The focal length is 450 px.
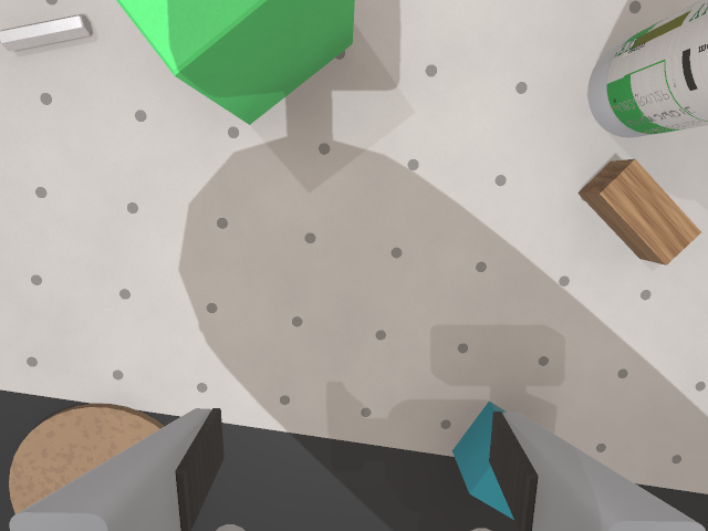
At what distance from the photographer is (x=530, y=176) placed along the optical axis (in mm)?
206

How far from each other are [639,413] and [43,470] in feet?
0.991

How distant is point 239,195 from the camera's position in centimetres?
20.4

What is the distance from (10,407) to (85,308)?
66 millimetres

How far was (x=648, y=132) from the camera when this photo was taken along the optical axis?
0.185m

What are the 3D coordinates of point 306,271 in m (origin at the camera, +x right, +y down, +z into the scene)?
(-0.022, 0.003, 0.211)

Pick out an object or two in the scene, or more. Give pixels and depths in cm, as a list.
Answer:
- block [639, 211]: 19.1 cm

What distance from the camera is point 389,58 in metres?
0.195

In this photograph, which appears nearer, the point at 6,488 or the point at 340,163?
the point at 340,163

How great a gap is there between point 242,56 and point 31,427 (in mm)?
214

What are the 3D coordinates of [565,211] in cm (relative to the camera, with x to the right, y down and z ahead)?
(9.9, -2.5, 20.9)

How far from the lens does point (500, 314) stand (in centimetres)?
21.7

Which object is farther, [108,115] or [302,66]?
[108,115]

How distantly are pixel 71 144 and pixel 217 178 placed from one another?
0.216 feet

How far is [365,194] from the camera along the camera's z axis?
0.205 m

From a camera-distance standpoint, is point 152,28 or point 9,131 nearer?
point 152,28

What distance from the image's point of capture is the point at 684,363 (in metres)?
0.223

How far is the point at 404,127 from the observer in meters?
0.201
